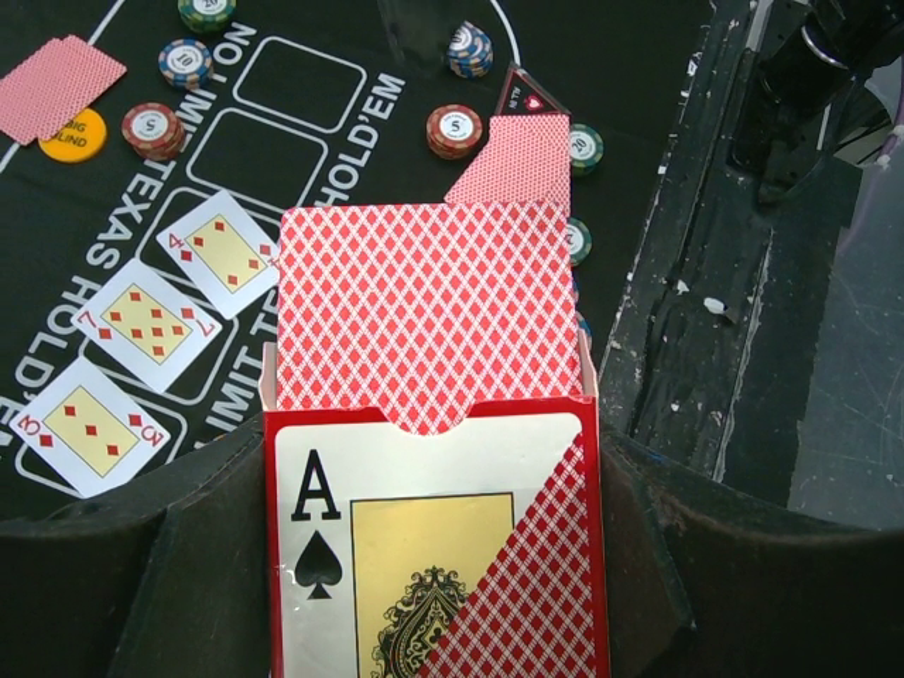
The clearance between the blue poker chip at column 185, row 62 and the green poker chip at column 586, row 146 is 0.292m.
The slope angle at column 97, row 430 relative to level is 0°.
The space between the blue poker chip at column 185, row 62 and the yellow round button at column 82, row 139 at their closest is 0.059m.
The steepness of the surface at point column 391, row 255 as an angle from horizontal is 4°.
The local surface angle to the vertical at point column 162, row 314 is 90°.
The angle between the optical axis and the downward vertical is 17°.
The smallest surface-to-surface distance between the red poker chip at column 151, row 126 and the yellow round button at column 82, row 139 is 0.020m.
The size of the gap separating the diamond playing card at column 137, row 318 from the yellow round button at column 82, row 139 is 0.094m.
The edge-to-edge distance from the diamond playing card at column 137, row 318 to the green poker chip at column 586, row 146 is 0.294m.
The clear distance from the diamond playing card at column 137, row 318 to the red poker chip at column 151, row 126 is 0.084m.
